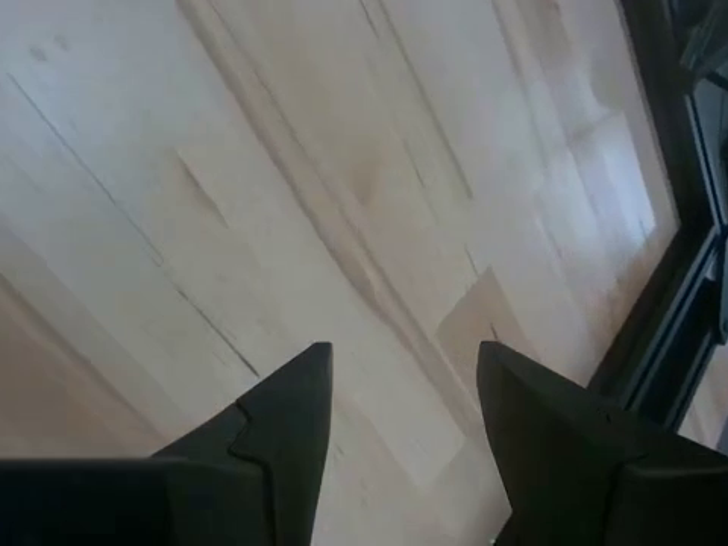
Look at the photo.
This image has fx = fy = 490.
(1) Tell me the distance from the viewpoint to the point at (x=31, y=404). (in centimeters)
Solution: 11.8 cm.
(2) Tell me the distance from the viewpoint to the point at (x=58, y=399). (in centimeters)
Solution: 12.2 cm.
(3) Tell me the distance from the viewpoint to the point at (x=596, y=160). (in centimeters)
Solution: 27.3 cm.
